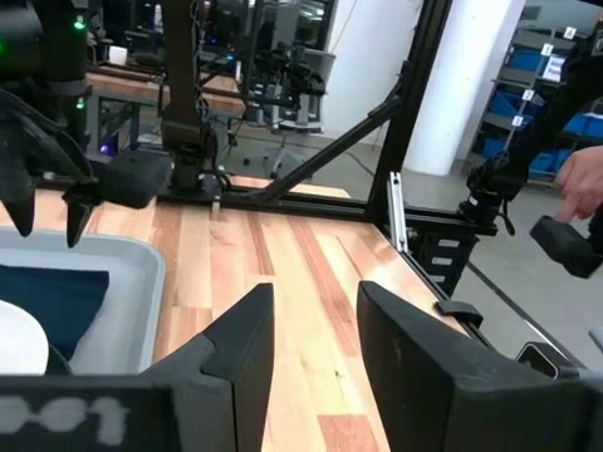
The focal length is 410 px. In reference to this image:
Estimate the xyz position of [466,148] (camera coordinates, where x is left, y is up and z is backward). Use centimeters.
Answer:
(-189.4, 88.8, -476.6)

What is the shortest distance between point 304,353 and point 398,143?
454mm

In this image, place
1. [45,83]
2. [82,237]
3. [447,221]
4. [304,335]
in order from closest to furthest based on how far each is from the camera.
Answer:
[45,83] → [304,335] → [82,237] → [447,221]

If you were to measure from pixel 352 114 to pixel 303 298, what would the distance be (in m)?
3.814

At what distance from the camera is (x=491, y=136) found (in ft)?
15.388

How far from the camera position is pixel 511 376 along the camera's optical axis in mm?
61

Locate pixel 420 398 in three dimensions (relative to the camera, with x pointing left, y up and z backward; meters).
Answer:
(-0.021, -0.030, -0.071)

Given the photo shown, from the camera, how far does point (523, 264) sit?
312.9 cm

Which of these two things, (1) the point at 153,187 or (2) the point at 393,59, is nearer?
(1) the point at 153,187

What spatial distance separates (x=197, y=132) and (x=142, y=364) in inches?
15.76

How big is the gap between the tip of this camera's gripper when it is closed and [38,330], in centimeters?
24.2

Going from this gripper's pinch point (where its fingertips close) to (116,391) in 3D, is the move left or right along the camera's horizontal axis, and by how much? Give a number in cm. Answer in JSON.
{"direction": "left", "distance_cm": 2.1}

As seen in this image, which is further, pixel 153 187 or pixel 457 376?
pixel 153 187

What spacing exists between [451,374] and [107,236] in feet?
1.695

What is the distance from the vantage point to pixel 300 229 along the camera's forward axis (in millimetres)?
707

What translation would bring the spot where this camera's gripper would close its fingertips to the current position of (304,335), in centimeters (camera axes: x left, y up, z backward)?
(0.2, -10.1, -33.7)

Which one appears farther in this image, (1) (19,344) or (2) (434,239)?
(2) (434,239)

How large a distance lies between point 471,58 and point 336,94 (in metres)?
1.271

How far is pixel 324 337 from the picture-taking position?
45.2 cm

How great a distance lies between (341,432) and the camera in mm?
341

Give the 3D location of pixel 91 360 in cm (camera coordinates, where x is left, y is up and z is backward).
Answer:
(18.5, -11.9, -34.6)

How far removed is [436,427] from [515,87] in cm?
527.8

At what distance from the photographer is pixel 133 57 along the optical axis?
224.9 centimetres

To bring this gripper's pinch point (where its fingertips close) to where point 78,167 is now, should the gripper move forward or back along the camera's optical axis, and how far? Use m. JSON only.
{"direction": "forward", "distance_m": 0.201}

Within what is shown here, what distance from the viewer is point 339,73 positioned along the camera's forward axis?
394.1cm

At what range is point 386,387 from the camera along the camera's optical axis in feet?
0.282

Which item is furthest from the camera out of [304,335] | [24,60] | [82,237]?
[82,237]
